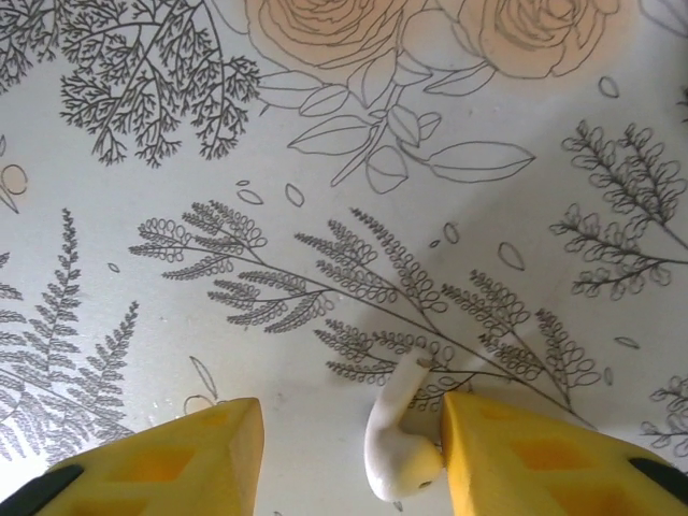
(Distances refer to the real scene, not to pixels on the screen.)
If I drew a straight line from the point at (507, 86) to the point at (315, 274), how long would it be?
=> about 5.5 centimeters
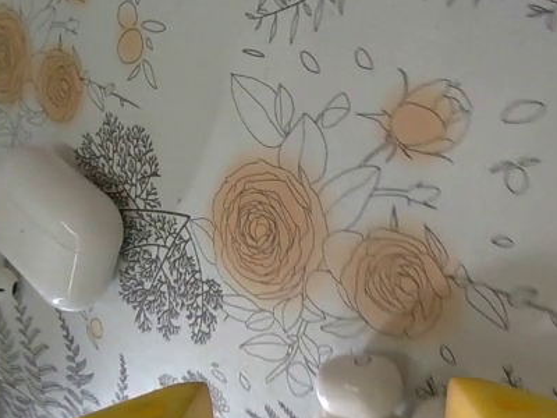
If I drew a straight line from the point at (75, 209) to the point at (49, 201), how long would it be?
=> about 1.1 centimeters
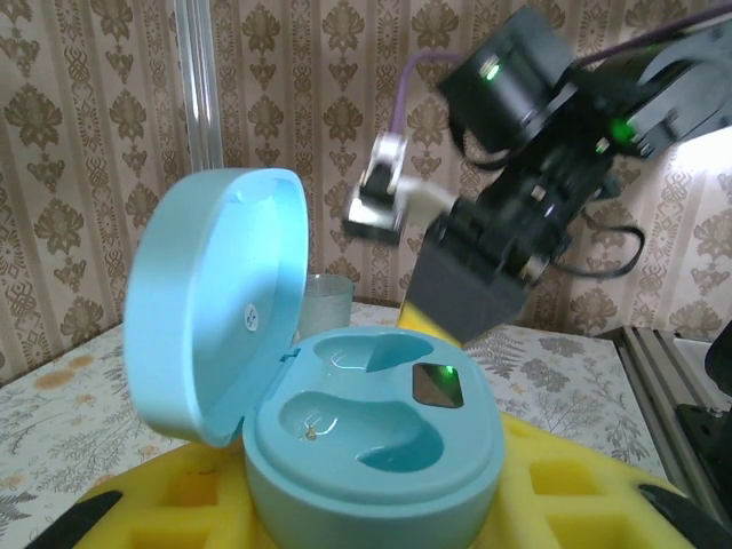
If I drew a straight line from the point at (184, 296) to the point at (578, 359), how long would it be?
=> about 63.6 centimeters
